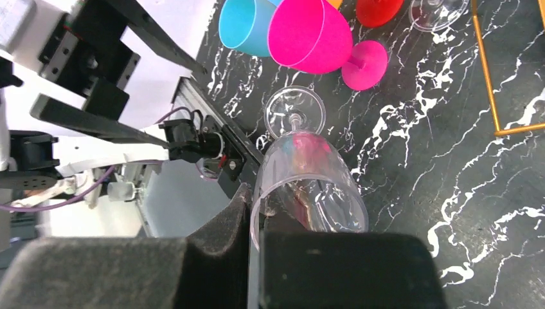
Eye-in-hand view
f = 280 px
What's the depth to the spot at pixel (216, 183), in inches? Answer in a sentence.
The depth at the spot at pixel (216, 183) is 25.8 in.
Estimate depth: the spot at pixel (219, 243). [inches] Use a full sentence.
The camera's distance to the spot at pixel (219, 243) comes out to 2.9 in.
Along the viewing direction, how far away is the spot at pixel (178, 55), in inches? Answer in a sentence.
By my estimate, the spot at pixel (178, 55) is 13.5 in from the camera.
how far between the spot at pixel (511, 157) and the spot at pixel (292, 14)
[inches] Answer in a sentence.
distance from the spot at pixel (511, 157) to the spot at pixel (292, 14) is roughly 10.8 in
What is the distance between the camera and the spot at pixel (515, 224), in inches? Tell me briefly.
The spot at pixel (515, 224) sits 11.2 in from the camera.
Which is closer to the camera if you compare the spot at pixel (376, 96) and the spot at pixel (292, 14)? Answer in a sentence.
In the comparison between the spot at pixel (376, 96) and the spot at pixel (292, 14), the closer to the camera is the spot at pixel (292, 14).
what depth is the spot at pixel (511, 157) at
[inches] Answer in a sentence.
From the lens, the spot at pixel (511, 157) is about 11.1 in away.
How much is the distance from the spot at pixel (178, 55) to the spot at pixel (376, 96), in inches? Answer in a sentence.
Measured in 3D, the distance from the spot at pixel (178, 55) to the spot at pixel (376, 96) is 10.5 in.
